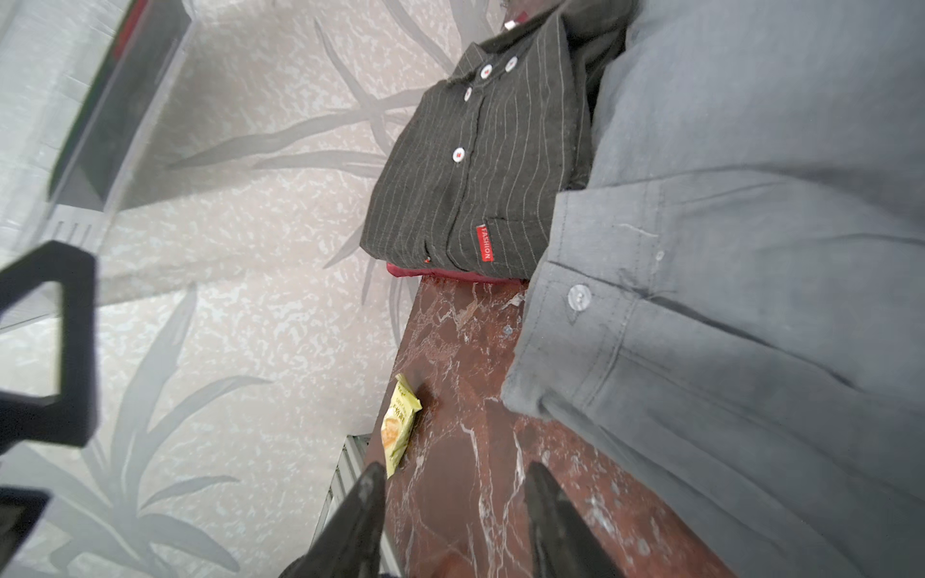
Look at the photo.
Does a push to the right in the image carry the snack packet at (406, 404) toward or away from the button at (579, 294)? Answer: toward
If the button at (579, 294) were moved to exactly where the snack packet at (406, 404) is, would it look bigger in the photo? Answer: no
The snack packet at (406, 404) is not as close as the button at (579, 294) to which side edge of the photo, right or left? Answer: right
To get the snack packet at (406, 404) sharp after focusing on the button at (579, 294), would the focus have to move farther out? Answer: yes
